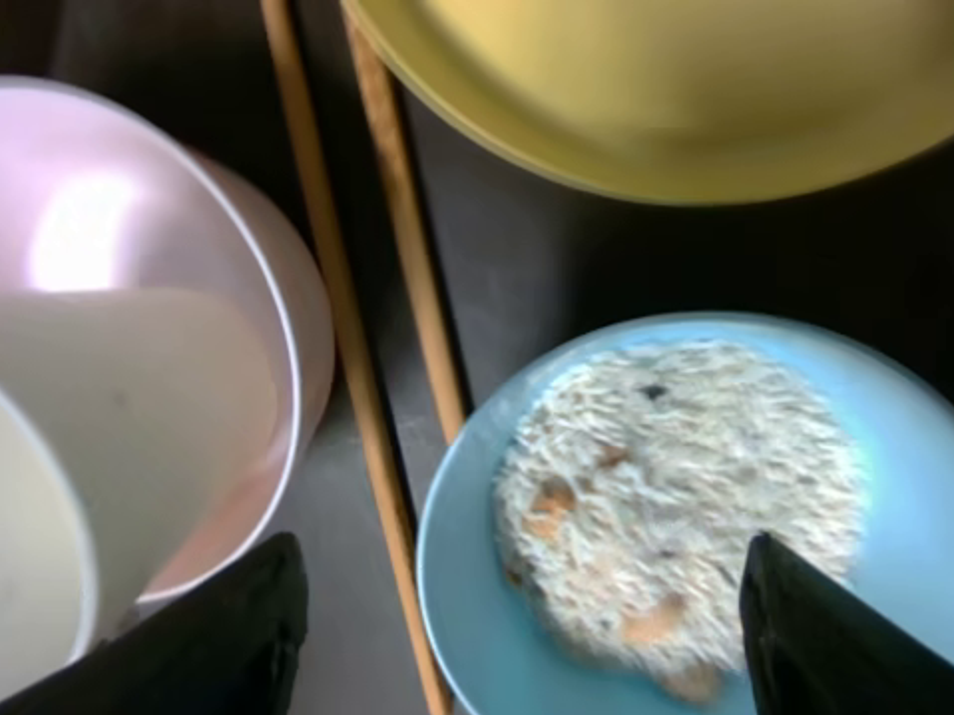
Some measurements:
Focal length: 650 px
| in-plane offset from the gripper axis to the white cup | Left: 0.074 meters; up: 0.018 meters. |
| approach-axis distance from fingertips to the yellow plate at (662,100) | 0.093 meters. |
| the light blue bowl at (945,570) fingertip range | 0.107 meters. |
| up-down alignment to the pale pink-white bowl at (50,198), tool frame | Up: 0.039 meters. |
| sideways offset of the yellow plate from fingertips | Right: 0.034 meters. |
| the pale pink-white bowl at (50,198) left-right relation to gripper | Left. |
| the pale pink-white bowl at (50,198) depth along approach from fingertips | 0.099 meters. |
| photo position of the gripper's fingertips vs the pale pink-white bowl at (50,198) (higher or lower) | Lower. |
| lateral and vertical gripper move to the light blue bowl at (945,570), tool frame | Right: 0.095 meters; down: 0.031 meters. |
